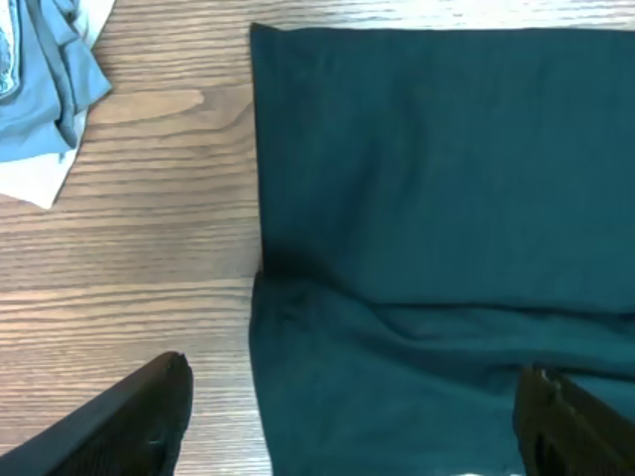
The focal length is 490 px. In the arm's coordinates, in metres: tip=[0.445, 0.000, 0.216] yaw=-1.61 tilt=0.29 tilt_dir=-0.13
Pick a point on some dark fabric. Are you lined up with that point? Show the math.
Dark fabric: pixel (550, 189)
Going straight down, the gripper lands at: (346, 203)
Offset right in the image ≈ 0.131 m
Offset up in the image ≈ 0.009 m
Image right, in the arm's axes = (cos(yaw), sin(yaw)) = (cos(-1.61), sin(-1.61)) = (-0.039, -0.999)
Image up, in the arm's axes = (-sin(yaw), cos(yaw)) = (0.999, -0.039)
Move = offset right × image right + offset up × image up = 0.131 × (-0.039, -0.999) + 0.009 × (0.999, -0.039) = (0.004, -0.131) m
Target = tip + move = (0.445, 0.000) + (0.004, -0.131) = (0.449, -0.131) m
Distance to move = √(0.004² + (-0.131)²) = 0.131 m
Lined up (within 0.02 m)? 0.131 ≥ 0.02, so no
